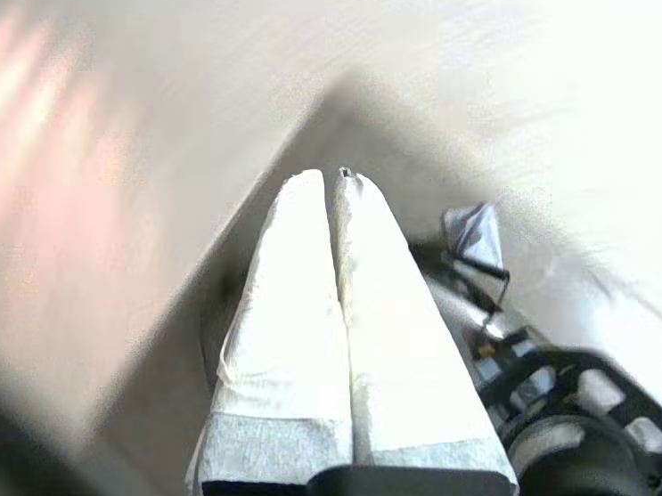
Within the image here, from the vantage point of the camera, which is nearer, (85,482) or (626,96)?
(626,96)

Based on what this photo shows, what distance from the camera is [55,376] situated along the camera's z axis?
453 mm

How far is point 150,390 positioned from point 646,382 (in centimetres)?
35.4

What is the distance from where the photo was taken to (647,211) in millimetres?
372

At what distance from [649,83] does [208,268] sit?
0.304 metres

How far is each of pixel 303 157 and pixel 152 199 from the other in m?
0.115

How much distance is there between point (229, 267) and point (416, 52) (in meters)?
0.194

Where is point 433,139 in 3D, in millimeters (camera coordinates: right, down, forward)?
(65, -71, 378)

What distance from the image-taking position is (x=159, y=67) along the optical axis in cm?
38.0

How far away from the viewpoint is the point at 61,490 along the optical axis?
48.7cm

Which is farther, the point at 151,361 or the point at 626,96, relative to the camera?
the point at 151,361

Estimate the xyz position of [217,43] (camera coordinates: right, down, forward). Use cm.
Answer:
(-7.6, -13.7, 37.3)

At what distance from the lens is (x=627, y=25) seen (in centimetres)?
34.6

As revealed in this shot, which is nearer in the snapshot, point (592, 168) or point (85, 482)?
point (592, 168)

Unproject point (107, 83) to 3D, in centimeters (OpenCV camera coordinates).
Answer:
(-15.8, -11.6, 38.7)

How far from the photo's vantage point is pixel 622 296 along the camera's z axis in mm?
388

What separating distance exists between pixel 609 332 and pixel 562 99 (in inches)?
6.11

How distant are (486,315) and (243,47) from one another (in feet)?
0.799

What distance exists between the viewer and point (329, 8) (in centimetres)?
36.1

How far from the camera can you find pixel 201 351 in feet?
1.429

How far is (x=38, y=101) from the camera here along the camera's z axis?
1.293 feet
